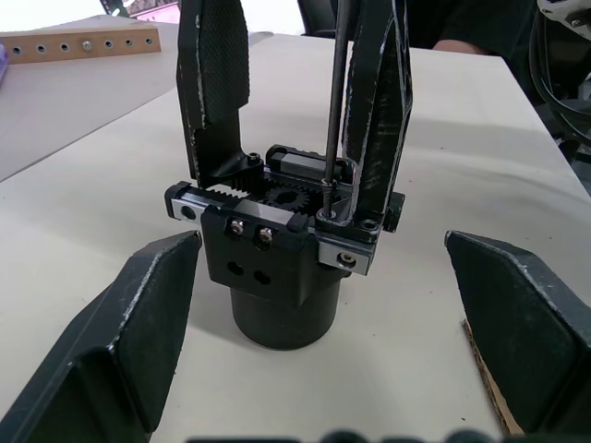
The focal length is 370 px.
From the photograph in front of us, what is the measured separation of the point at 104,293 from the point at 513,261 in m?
0.079

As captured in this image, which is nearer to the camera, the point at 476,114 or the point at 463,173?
the point at 463,173

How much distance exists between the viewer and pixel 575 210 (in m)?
0.234

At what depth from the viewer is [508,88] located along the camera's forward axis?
44.0 cm

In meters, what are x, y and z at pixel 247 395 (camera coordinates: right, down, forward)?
(-0.017, 0.066, 0.135)

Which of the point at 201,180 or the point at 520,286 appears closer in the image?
the point at 520,286

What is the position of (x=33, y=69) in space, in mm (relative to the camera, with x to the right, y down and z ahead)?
(-318, -182, 444)

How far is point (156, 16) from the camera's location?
90.7 centimetres

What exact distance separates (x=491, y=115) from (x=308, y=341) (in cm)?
33.0

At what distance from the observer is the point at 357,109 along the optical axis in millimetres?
88

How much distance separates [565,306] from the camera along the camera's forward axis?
0.062m

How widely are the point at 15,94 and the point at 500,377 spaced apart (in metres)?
0.481

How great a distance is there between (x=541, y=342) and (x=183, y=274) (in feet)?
0.245

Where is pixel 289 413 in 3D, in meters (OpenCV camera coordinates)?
(-0.002, 0.070, 0.129)

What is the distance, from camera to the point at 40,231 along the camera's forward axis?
0.210 meters

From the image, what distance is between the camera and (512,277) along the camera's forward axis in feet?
0.236

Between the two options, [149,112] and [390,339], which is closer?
[390,339]

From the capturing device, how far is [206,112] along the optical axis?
11.0 cm

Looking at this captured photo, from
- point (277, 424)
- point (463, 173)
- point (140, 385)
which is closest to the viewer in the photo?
point (140, 385)

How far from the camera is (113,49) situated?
49.6 cm

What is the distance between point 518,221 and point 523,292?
0.184m

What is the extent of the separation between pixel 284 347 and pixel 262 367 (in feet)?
0.039

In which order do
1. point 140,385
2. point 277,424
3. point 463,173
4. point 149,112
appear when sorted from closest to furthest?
point 140,385 → point 277,424 → point 463,173 → point 149,112
